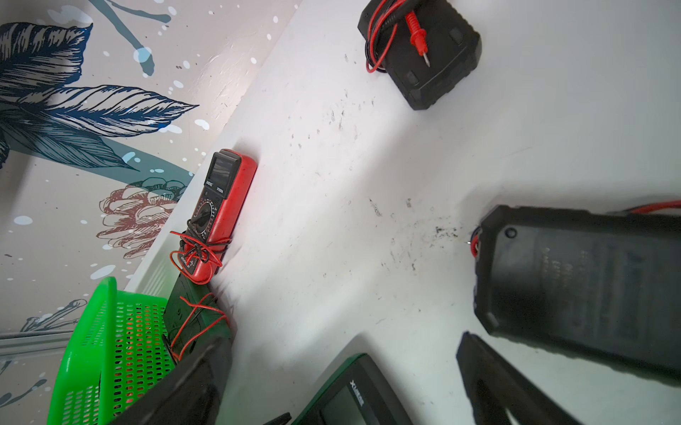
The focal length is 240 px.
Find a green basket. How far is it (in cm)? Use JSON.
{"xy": [106, 331], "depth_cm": 31.5}
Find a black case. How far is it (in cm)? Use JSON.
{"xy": [575, 294], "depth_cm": 10.7}
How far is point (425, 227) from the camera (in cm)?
19.8
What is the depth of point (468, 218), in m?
0.180
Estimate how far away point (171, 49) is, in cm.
41.7
